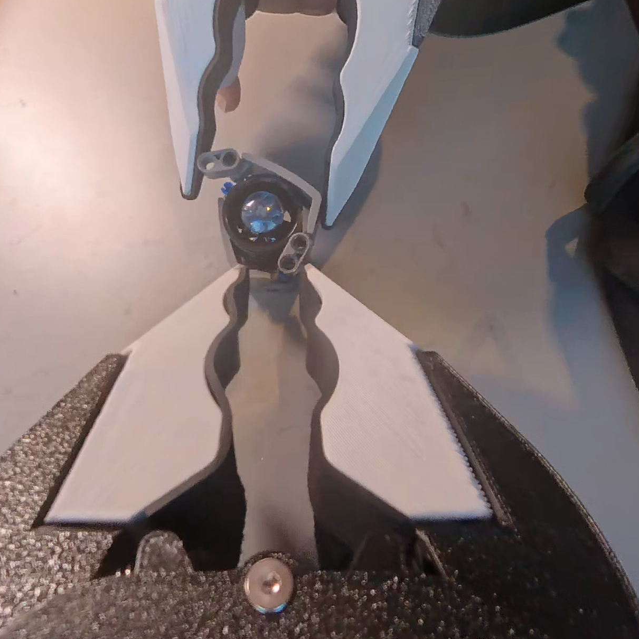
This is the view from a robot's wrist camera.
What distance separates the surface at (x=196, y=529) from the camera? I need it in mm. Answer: 70 millimeters
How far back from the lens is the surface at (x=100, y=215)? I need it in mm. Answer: 194 millimeters
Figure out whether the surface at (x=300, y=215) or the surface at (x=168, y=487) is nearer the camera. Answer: the surface at (x=168, y=487)
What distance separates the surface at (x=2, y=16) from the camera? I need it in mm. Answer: 240 millimeters
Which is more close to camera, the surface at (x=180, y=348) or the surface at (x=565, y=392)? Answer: the surface at (x=180, y=348)
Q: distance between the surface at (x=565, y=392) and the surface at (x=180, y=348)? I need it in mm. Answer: 151 millimeters
